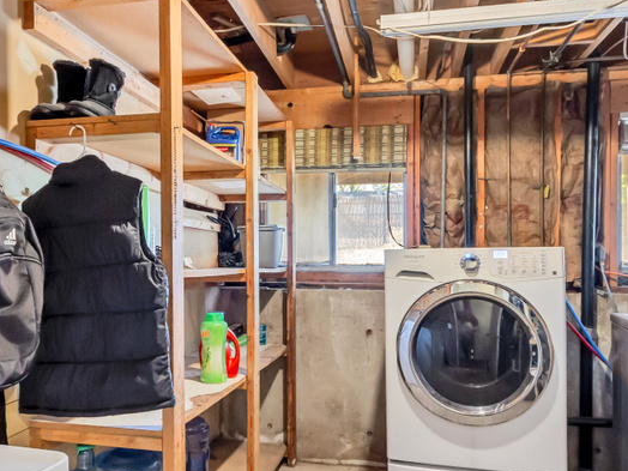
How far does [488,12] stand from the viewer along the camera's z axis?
76.6 inches

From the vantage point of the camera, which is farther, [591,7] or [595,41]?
[595,41]

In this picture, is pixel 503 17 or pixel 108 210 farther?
pixel 503 17

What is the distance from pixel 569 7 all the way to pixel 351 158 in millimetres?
1408

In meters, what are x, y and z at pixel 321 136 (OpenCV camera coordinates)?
(0.03, -0.60, 3.13)

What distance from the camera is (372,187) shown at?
315cm

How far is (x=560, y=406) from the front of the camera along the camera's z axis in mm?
1959

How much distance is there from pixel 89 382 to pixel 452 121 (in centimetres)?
249

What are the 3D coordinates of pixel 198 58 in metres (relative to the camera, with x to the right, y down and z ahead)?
(-0.45, -0.67, 1.90)

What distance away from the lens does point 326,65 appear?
3223 mm

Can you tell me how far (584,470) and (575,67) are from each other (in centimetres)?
214

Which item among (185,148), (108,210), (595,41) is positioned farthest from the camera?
(595,41)

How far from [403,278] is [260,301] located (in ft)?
4.02

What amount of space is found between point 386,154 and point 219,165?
133cm

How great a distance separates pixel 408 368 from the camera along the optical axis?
204 cm

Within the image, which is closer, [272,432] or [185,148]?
[185,148]

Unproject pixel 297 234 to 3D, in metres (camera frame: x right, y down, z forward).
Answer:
(-0.12, 0.00, 3.20)

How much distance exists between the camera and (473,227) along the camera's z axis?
9.46 ft

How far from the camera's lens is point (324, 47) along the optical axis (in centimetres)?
310

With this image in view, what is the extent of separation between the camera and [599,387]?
2.78m

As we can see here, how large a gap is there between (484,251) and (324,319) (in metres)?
1.20

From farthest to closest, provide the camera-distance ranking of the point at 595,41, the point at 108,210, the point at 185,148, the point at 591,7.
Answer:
the point at 595,41, the point at 591,7, the point at 185,148, the point at 108,210

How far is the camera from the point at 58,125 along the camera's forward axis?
1402mm
